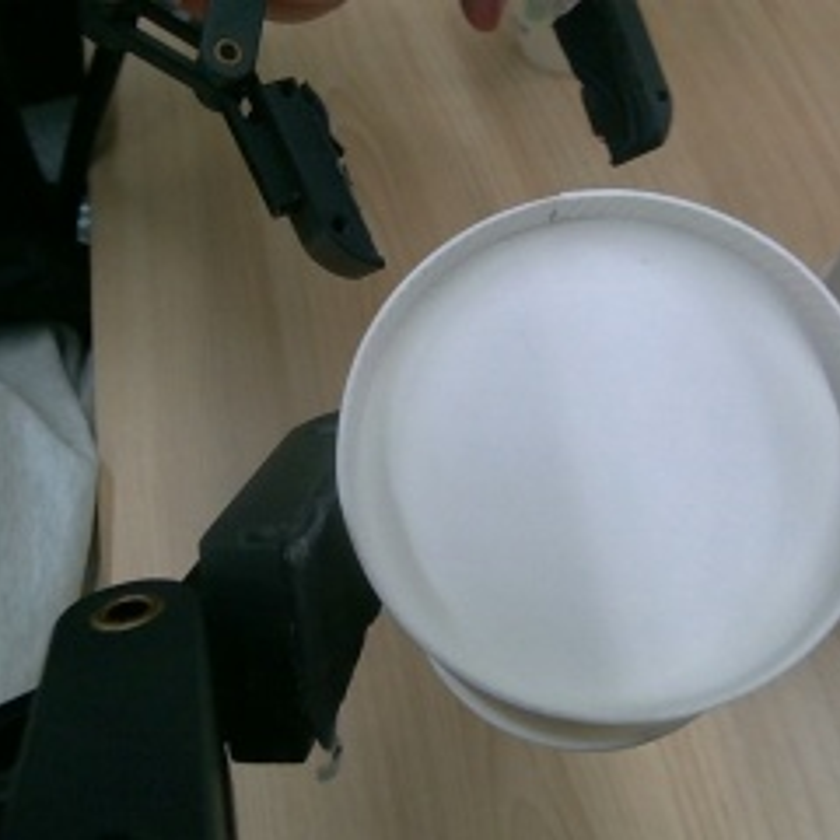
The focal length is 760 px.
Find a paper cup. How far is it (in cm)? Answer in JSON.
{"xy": [617, 463], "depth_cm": 7.4}
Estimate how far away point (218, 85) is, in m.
0.146
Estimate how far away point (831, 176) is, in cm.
33.0
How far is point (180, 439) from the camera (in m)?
0.299
